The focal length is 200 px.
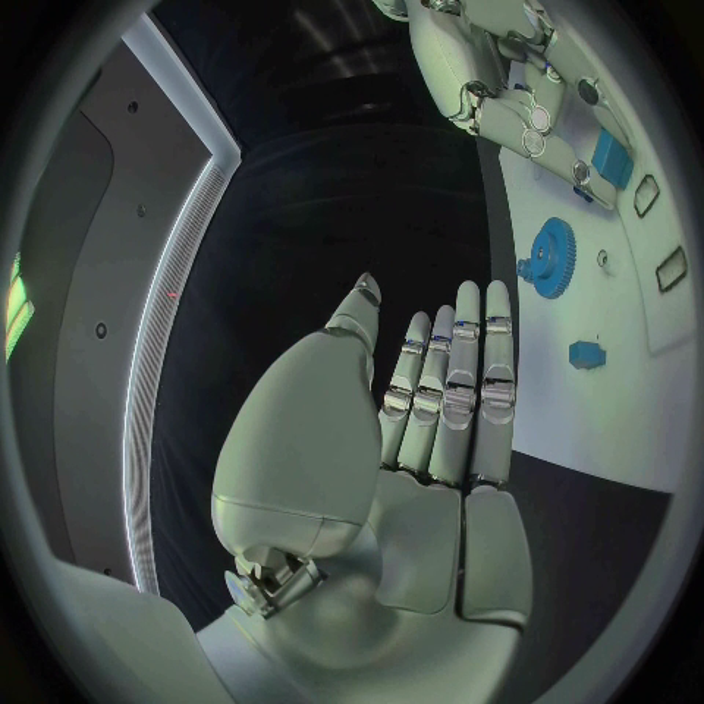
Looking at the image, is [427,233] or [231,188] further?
[231,188]

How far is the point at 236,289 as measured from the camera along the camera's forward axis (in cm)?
75.1

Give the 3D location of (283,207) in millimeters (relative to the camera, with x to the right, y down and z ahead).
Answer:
(-315, -514, 753)

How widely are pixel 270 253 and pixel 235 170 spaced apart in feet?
2.48

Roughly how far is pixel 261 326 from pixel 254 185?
676 millimetres

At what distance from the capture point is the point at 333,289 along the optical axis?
646 millimetres

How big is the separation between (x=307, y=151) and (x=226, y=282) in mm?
643

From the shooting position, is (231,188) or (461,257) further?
(231,188)

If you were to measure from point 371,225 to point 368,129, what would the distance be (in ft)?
1.60

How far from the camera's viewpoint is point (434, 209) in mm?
600

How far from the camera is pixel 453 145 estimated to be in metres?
0.61

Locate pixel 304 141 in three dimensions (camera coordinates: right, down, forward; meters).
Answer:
(-0.269, -0.892, 0.798)

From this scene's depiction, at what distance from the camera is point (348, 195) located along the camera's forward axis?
68.3cm

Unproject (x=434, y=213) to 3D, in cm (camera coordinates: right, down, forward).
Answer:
(27.5, -39.1, 59.8)

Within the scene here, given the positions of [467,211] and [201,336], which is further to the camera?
[201,336]

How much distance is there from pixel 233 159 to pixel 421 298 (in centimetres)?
135.0

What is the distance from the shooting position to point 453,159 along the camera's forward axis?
0.60 meters

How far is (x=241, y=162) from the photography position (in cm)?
92.3

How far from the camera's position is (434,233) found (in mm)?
590

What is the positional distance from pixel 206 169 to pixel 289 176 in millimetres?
625

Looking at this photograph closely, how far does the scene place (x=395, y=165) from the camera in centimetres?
65.6
